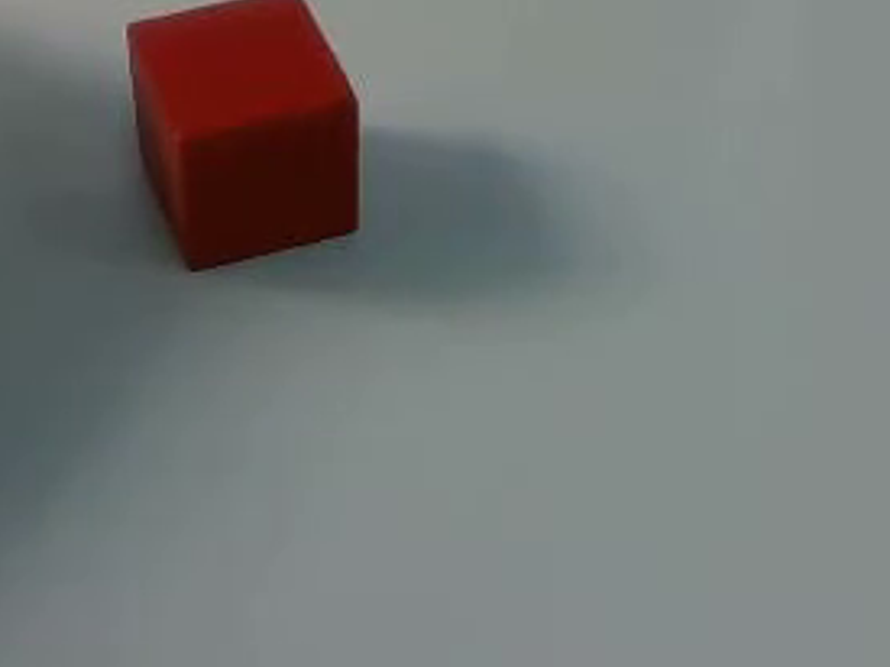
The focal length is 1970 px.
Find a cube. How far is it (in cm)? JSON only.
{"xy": [250, 114], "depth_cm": 50.3}
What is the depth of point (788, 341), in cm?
51.8
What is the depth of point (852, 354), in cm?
51.4
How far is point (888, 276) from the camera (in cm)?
53.3
